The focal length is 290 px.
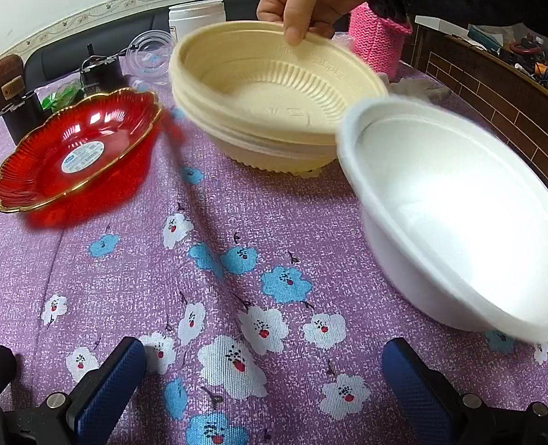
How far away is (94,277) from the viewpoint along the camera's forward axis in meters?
0.129

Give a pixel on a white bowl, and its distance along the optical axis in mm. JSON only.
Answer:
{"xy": [463, 225], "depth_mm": 149}

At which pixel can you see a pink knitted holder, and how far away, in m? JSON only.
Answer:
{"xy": [380, 40], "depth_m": 0.297}

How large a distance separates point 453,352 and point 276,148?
5.20 inches

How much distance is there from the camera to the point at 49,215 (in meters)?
0.162

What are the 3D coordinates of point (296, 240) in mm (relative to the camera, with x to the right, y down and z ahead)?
(12, 9, 148)

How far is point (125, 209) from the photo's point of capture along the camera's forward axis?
6.48 inches

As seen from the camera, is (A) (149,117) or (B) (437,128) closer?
(B) (437,128)

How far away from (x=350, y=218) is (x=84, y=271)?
0.507 feet

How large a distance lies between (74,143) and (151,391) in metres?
0.244

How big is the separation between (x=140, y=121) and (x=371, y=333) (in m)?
0.225

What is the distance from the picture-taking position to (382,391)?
0.312 ft

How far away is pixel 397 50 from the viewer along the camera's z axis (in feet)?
1.008

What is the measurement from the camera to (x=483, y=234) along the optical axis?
0.140 m

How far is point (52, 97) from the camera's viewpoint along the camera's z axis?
0.296 m

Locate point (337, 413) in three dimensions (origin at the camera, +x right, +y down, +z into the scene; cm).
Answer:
(2.5, 7.3, 9.0)

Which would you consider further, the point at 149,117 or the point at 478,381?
the point at 149,117

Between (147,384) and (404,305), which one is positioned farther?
(404,305)

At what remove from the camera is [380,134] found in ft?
0.479
